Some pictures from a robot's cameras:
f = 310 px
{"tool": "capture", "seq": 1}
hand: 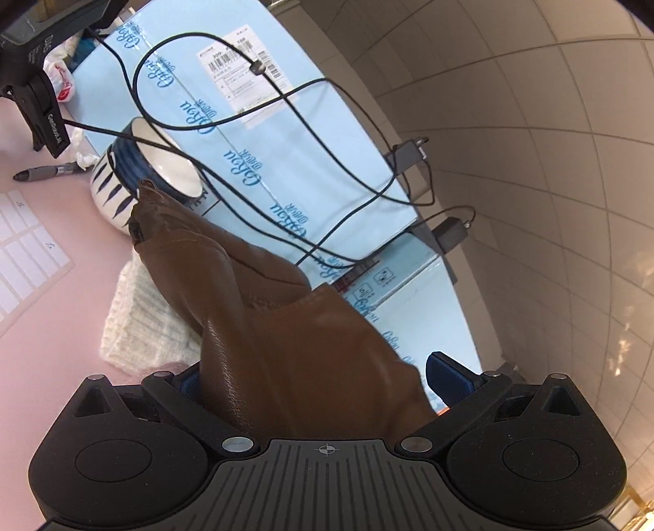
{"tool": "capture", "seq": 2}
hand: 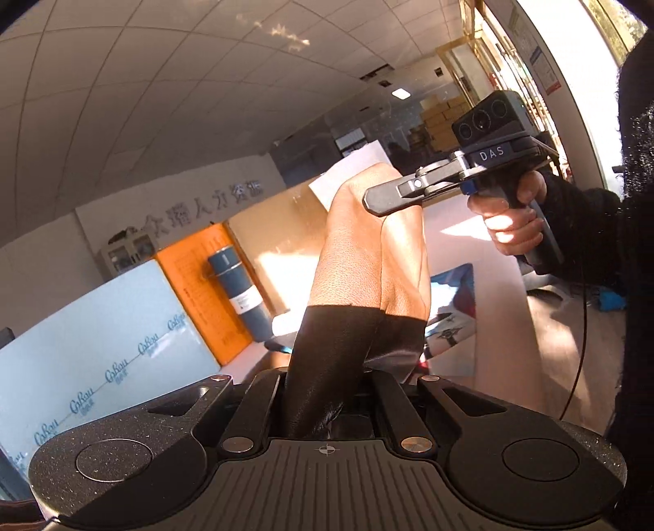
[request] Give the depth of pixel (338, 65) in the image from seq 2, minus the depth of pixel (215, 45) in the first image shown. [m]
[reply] 2.95 m
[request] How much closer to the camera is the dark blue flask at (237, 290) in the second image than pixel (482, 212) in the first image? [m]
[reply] 2.54 m
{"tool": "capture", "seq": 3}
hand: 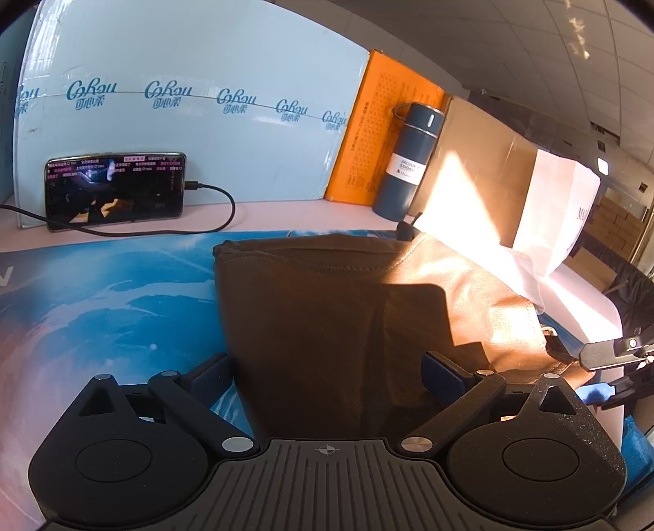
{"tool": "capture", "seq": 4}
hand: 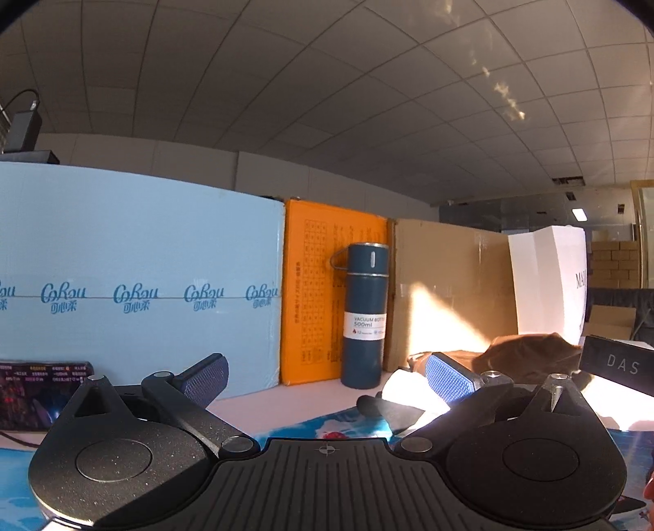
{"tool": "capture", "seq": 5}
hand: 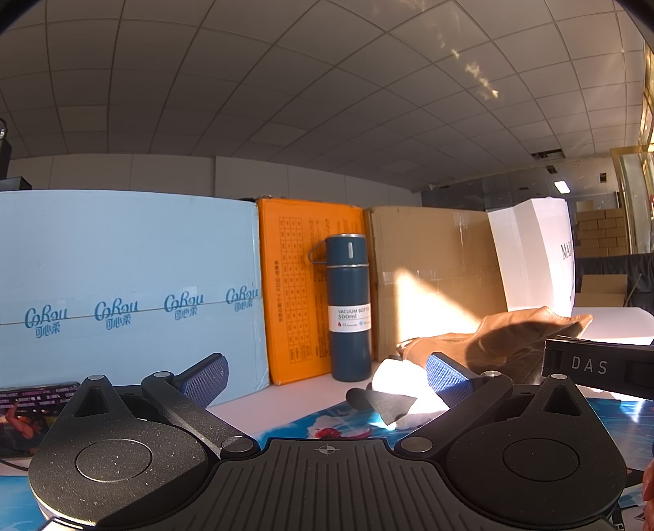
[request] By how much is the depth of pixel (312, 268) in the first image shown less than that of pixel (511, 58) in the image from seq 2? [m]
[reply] 1.78 m
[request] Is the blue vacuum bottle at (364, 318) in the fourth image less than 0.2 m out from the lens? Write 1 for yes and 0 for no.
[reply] 0
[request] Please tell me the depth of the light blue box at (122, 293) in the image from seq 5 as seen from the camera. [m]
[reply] ~0.27 m
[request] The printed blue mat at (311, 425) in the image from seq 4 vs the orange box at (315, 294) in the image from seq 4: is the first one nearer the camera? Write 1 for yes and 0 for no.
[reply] 1
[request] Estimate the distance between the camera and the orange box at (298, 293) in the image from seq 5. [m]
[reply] ~0.45 m
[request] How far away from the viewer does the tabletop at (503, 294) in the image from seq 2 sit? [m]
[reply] ~0.35 m
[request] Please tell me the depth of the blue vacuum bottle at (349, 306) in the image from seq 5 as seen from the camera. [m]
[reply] ~0.43 m
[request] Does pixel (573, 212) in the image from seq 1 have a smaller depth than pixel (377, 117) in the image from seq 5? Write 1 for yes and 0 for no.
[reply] 1
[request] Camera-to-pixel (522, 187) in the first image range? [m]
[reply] ~2.19 m
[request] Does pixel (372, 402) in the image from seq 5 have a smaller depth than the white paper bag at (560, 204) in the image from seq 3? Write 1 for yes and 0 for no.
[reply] 1
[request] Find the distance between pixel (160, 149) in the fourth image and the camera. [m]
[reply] ~3.13 m
